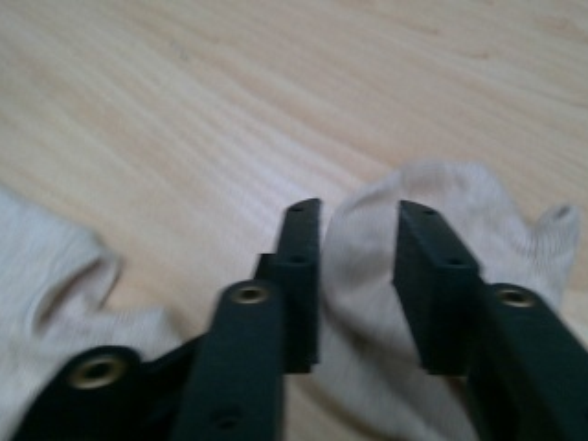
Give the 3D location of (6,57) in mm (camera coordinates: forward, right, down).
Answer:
(206, -140, -80)

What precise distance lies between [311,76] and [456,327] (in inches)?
6.44

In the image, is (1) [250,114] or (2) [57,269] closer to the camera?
(2) [57,269]

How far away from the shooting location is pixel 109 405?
55 millimetres

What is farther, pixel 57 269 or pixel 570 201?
pixel 570 201

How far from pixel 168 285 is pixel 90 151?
7.4 centimetres

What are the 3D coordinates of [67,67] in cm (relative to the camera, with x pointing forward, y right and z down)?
(20.3, -11.0, -7.5)

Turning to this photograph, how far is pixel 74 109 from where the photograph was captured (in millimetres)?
187

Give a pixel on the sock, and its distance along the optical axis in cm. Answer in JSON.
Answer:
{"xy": [2, 267], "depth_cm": 13.9}

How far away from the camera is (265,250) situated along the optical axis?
150mm

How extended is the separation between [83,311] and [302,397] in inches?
2.90

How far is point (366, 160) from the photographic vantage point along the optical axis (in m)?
0.175

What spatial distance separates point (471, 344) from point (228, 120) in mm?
147

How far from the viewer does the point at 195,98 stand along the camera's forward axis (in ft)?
0.635

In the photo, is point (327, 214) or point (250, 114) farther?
point (250, 114)

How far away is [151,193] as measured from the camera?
0.163 meters

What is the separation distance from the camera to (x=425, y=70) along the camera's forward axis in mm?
211

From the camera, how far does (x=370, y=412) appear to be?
0.097 metres
